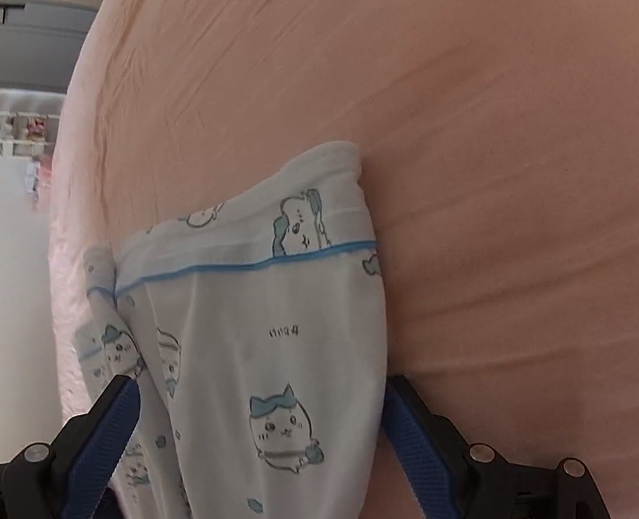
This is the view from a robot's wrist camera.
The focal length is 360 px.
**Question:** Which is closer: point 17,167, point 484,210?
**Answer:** Point 484,210.

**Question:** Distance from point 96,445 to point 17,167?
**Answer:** 2602 millimeters.

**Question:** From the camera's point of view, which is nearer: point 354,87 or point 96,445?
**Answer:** Point 96,445.

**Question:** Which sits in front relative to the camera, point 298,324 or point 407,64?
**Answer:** Point 407,64.

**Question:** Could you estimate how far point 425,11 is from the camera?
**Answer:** 98 millimeters.

